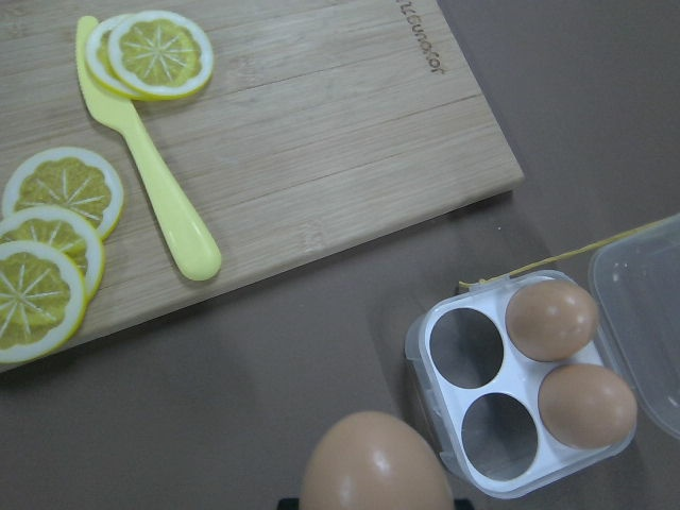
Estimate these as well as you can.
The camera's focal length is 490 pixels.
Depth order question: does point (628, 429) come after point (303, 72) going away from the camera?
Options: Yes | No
No
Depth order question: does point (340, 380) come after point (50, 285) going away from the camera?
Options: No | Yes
Yes
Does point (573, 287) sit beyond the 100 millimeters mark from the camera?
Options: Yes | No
Yes
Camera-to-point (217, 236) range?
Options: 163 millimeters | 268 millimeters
268 millimeters
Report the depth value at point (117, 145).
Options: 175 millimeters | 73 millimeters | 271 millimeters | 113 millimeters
271 millimeters
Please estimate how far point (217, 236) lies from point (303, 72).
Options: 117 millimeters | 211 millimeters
117 millimeters
